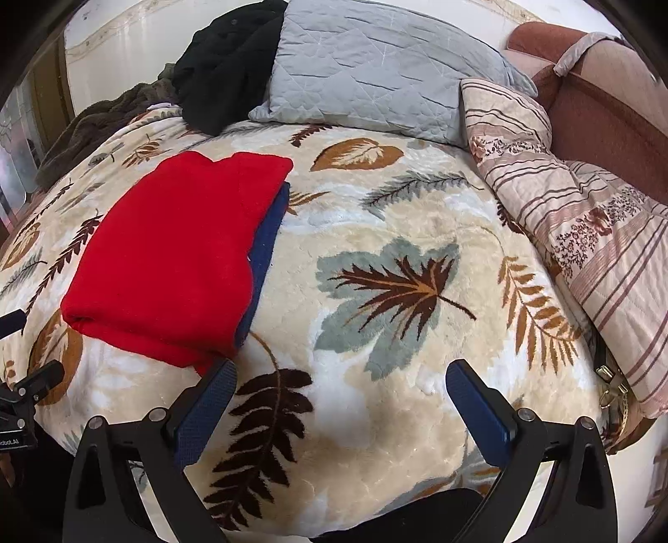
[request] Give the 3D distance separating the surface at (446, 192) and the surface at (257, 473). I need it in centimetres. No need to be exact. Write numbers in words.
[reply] Thirty-seven centimetres.
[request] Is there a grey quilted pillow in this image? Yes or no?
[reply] Yes.
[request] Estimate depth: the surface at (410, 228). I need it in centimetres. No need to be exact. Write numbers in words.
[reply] Twenty-seven centimetres.
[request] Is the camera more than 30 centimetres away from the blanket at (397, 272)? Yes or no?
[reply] No.
